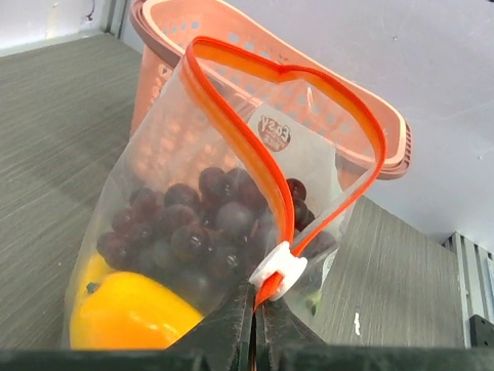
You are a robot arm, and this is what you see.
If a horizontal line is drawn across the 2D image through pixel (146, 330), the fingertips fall above it.
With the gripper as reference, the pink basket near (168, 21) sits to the left.
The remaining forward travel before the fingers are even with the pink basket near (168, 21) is 354 mm.
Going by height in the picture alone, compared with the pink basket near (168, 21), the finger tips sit lower.
